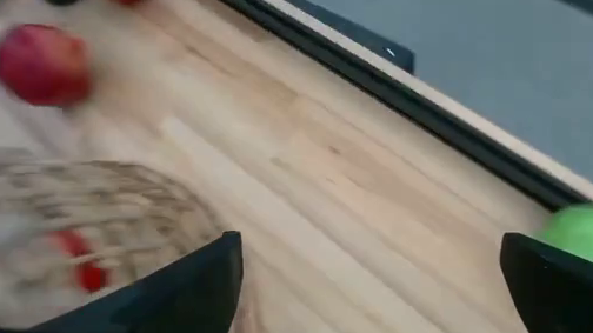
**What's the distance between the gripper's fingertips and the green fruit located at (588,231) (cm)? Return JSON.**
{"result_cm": 19.7}

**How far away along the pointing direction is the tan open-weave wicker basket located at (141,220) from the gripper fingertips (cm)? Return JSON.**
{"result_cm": 21.8}

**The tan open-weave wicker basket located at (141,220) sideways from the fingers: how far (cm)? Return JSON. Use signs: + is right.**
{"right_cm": -19.5}

